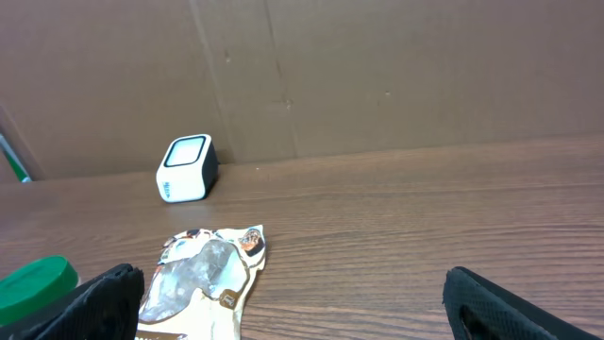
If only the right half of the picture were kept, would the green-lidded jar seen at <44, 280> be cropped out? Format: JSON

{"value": "yes"}

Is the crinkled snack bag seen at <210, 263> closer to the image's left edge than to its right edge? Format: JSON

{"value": "yes"}

